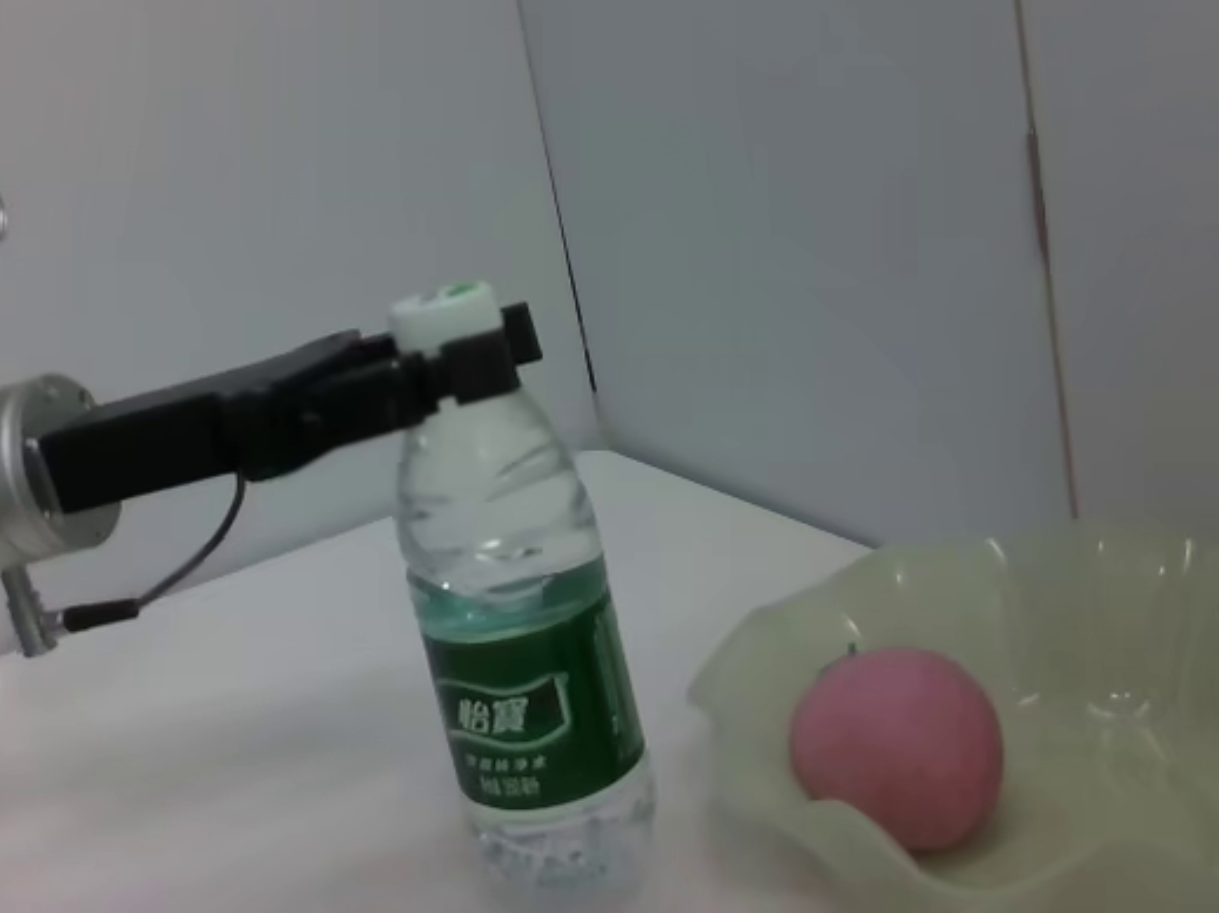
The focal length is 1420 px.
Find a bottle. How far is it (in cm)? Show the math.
Location: (501, 548)
Endpoints: (432, 678), (616, 632)
Size in the image = √((616 − 432)² + (678 − 632)²) = 190 px
Physical size ≈ 5.9 cm
Depth = focal length × physical size / size in the image = 1420 × 5.9 / 190 = 44.1 cm
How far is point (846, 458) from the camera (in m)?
0.703
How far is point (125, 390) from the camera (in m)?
0.815
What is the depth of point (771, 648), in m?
0.513
